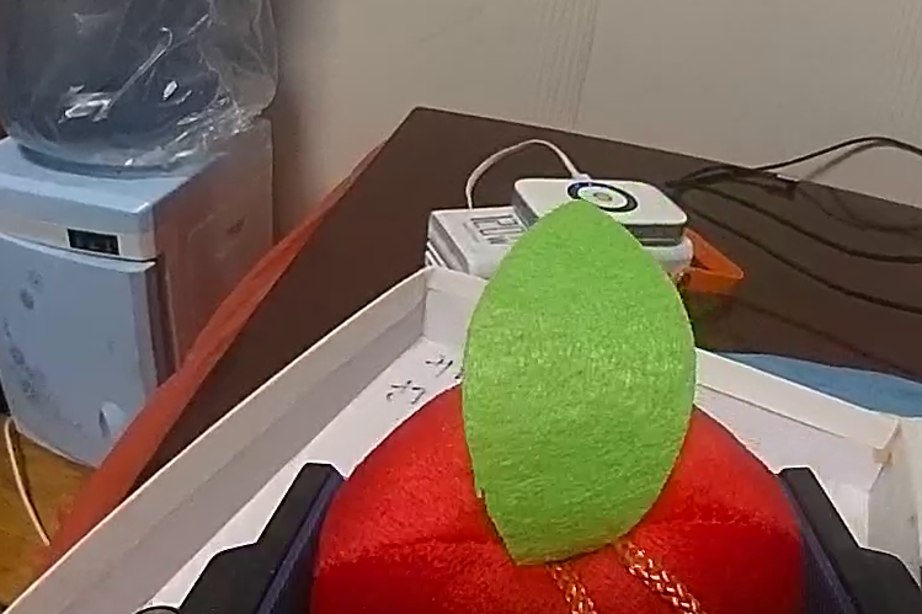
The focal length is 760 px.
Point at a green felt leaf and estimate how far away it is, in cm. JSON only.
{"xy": [580, 340], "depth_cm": 8.6}
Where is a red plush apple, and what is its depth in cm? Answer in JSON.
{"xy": [560, 578], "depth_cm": 7.9}
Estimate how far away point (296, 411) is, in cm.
29.6
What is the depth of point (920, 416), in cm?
40.2
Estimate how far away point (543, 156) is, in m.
0.66
